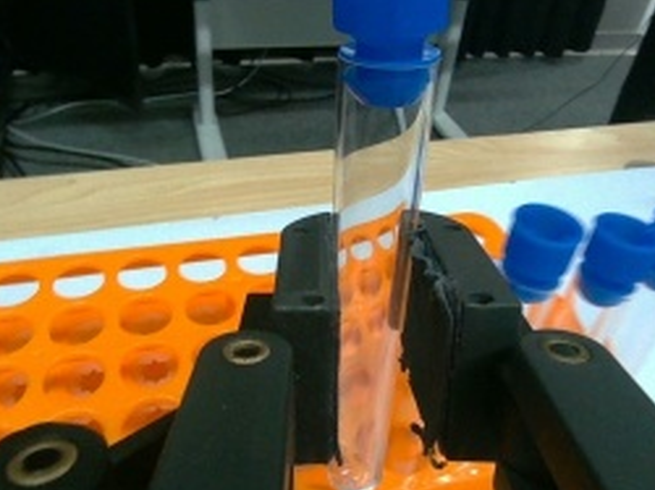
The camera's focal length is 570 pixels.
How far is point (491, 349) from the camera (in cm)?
7.7
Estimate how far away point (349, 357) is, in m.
0.092
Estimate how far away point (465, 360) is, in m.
0.077
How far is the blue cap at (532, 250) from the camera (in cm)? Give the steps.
Physical span ~ 1.4 cm
Edges: (508, 240), (568, 267)
Apparent span = sqrt((568 - 508)**2 + (267 - 240)**2) = 66 px
Distance from the camera = focal length * physical span / apparent span = 570 * 1.4 / 66 = 12.1 cm
